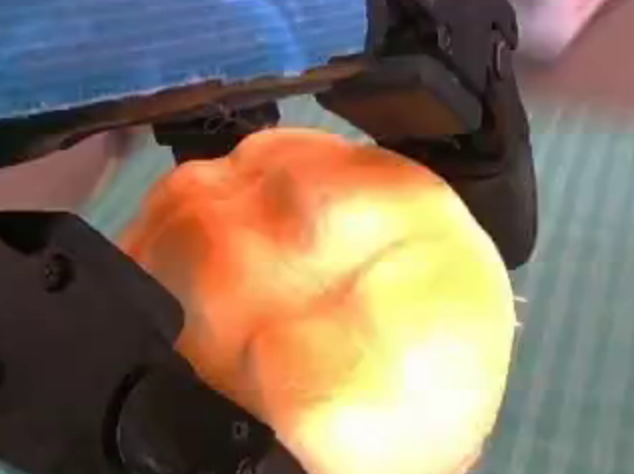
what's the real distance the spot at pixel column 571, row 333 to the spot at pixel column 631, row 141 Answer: 10.3 centimeters
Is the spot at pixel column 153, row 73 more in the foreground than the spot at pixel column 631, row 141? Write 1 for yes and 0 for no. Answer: 1
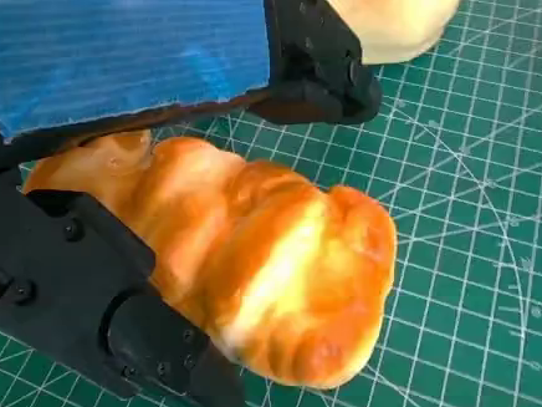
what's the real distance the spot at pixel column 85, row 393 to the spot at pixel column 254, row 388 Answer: 5.3 centimeters
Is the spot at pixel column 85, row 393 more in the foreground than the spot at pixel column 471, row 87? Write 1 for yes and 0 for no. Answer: 1
